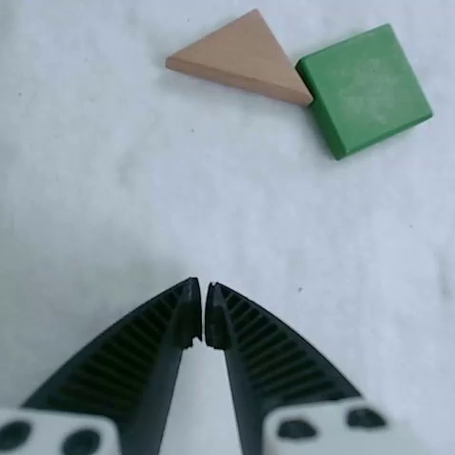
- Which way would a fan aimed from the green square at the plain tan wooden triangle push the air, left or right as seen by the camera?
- Left
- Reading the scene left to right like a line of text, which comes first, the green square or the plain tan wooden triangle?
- The plain tan wooden triangle
